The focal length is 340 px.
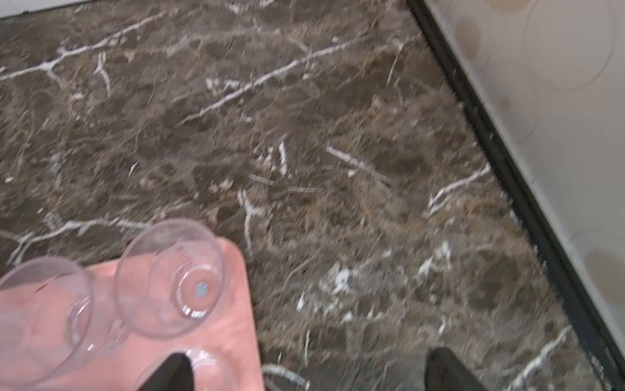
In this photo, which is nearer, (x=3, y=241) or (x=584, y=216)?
(x=3, y=241)

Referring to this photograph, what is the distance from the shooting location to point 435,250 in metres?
0.369

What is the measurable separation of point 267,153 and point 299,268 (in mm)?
130

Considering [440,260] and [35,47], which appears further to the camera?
[35,47]

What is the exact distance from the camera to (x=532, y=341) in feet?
1.124

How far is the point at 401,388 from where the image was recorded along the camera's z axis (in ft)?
1.075

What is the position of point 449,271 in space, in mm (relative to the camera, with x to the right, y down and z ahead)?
(143, 73, 363)

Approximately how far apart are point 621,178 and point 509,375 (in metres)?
0.212

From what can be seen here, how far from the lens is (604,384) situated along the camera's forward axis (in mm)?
350

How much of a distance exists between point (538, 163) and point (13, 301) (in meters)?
0.555

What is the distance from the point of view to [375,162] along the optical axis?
402 millimetres

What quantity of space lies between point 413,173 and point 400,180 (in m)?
0.018

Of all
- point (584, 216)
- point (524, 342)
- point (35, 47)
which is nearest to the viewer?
point (524, 342)

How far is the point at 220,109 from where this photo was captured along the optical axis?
0.421 meters

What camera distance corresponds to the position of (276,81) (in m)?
0.436

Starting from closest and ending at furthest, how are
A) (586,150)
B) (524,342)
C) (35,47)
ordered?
(524,342), (586,150), (35,47)

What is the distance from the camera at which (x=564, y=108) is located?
376 millimetres

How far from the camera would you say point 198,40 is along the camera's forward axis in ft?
1.494

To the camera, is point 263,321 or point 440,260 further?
point 440,260

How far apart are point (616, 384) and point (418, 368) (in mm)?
202

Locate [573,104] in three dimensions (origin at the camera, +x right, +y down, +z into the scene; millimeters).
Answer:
(281, -93, 366)

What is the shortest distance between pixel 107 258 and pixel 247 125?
20.2 centimetres

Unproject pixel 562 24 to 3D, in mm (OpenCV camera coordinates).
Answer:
(263, -170, 352)
